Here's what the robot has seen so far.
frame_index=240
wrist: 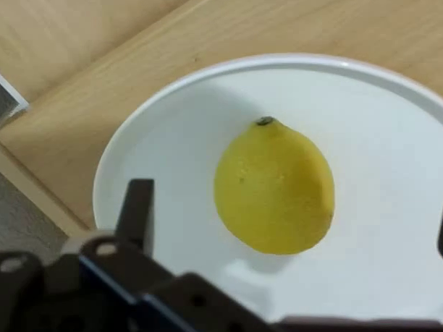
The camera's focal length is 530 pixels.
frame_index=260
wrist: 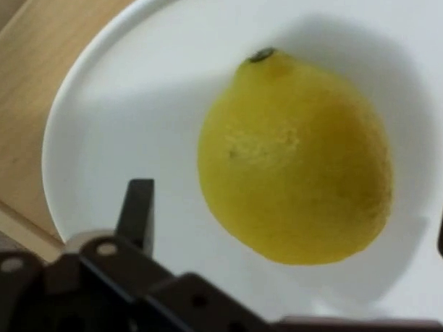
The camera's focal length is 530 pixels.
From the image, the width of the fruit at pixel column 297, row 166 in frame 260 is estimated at 7.4 cm.
